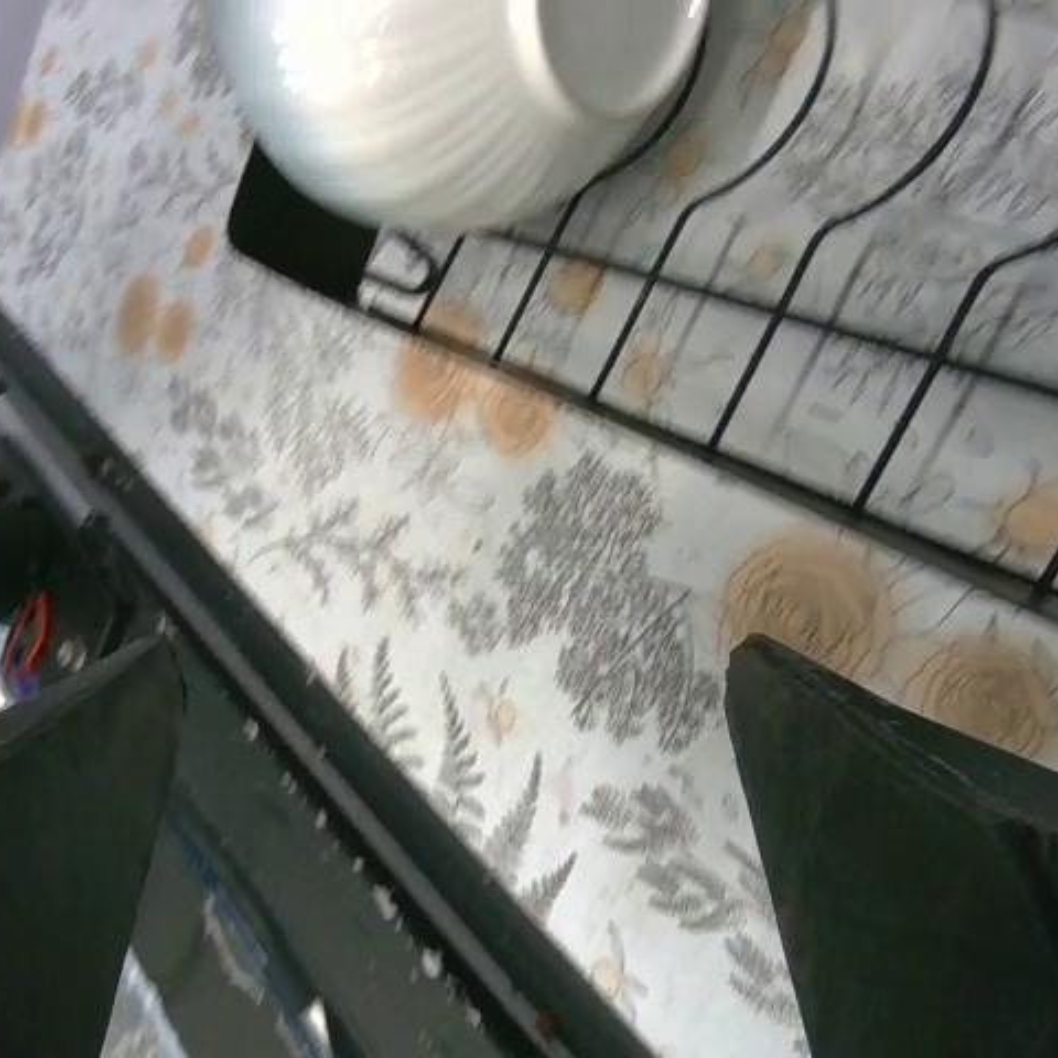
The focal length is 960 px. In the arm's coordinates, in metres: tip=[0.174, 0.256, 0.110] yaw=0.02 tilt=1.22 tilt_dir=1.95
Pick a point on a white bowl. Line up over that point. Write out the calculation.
White bowl: pixel (444, 111)
Where the gripper would land: (763, 679)
Error right in the image: about -0.015 m
Error up in the image: about 0.110 m
Image right, in the arm's axes = (cos(yaw), sin(yaw)) = (cos(0.02), sin(0.02)) = (1.000, 0.020)
Image up, in the arm's axes = (-sin(yaw), cos(yaw)) = (-0.020, 1.000)
Move = error right * image right + error up * image up = -0.015 * (1.000, 0.020) + 0.110 * (-0.020, 1.000) = (-0.017, 0.110) m
Goal = tip + move = (0.174, 0.256) + (-0.017, 0.110) = (0.157, 0.366) m
Distance to move = sqrt((-0.017)^2 + 0.110^2) = 0.111 m
Lined up before the move (within 0.02 m)? 0.111 >= 0.02, so no
